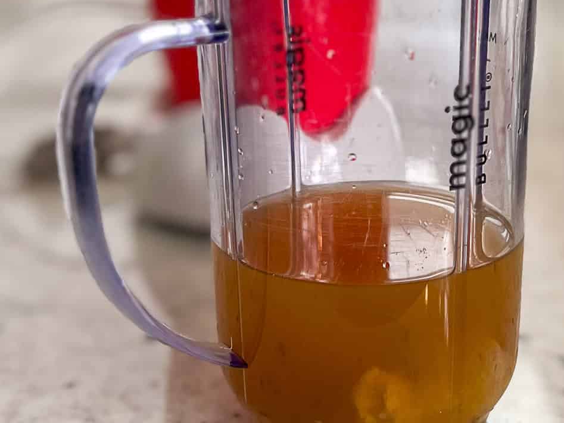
### Does a 19 mm opening suffice to grasp the cup handle across its width? True or false?
False.

### Depth of the clear plastic blender cup from the viewer? (in millimeters)
The clear plastic blender cup lies at roughly 341 mm from the camera.

### Compute the depth of the cup handle in camera coordinates. (in millimeters)
Seen from the camera, the cup handle lies at a depth of 297 mm.

